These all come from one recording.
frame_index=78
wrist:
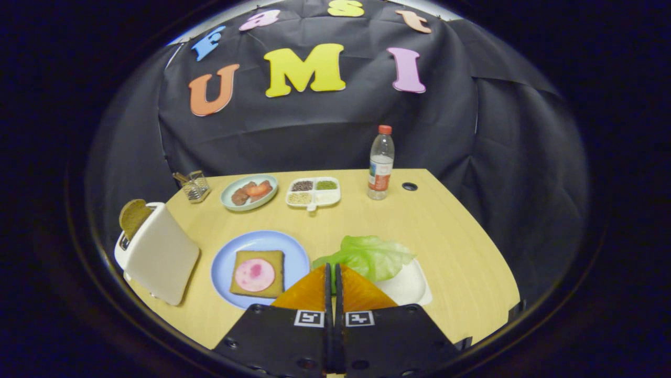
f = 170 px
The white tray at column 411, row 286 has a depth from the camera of 225 millimetres.
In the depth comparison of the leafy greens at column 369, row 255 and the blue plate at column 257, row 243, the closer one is the leafy greens.
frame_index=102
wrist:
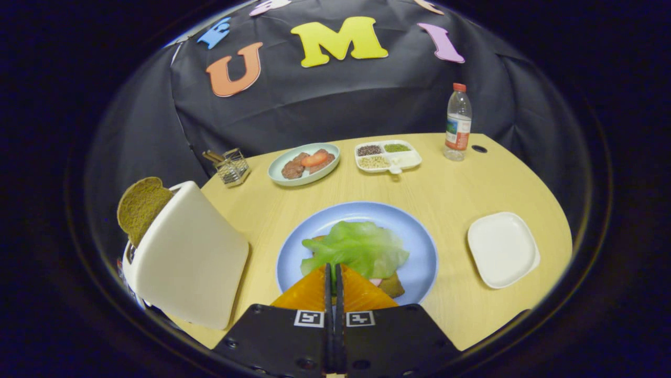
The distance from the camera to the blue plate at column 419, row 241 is 198 millimetres.
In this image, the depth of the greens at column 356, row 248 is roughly 169 millimetres.
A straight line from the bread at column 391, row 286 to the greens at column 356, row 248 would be 66 millimetres long.
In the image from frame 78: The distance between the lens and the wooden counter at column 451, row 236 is 335 millimetres.
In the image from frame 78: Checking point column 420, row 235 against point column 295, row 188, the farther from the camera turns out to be point column 295, row 188.
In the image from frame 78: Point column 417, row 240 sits 343 millimetres from the camera.
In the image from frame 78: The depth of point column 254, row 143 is 700 millimetres.
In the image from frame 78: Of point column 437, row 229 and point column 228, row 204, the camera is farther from point column 228, row 204.
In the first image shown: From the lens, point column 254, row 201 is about 445 millimetres away.
